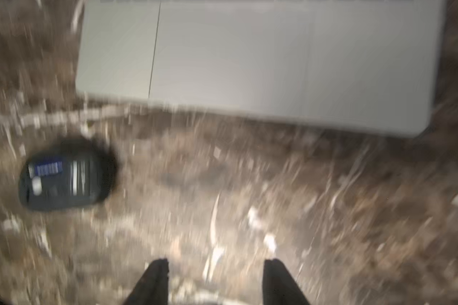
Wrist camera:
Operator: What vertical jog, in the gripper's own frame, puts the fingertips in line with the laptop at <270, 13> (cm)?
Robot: A correction of 7.8 cm up.
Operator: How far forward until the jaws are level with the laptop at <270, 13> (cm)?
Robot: Roughly 16.8 cm ahead of the tips.
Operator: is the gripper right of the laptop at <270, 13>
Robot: No
